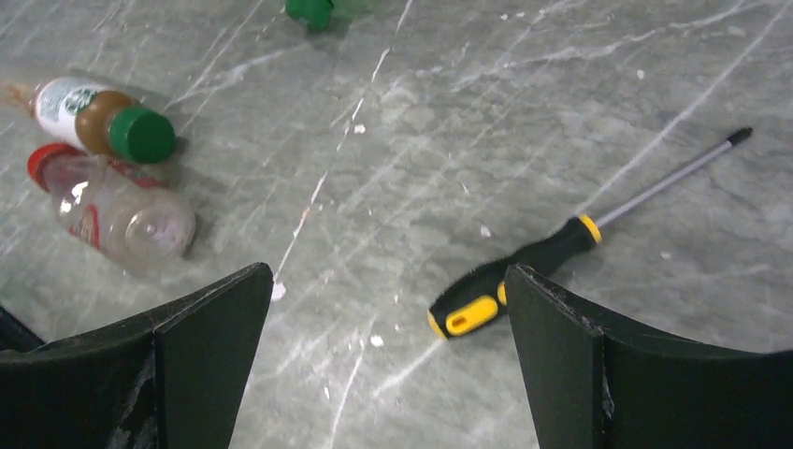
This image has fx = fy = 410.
Prompt: lateral delta fingertips to the yellow-and-black-handled screwdriver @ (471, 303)
(A) left by 1.6 inches (B) right by 1.6 inches
Response: (B)

